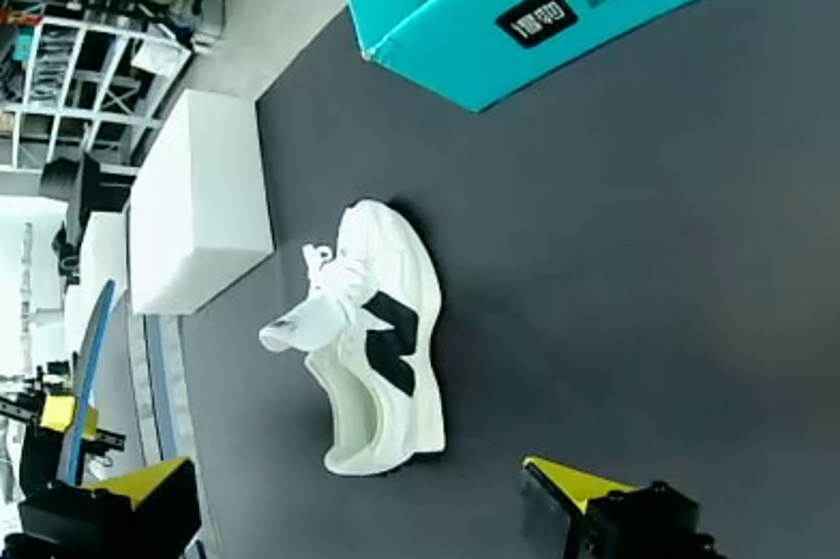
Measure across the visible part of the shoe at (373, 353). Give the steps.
True span ≈ 24.5 cm
Edges: (319, 247), (424, 451)
Span in pixels = √((424 − 319)² + (451 − 247)²) = 229 px
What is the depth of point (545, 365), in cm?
37.5
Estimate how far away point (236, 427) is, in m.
0.816
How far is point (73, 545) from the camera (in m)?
0.060
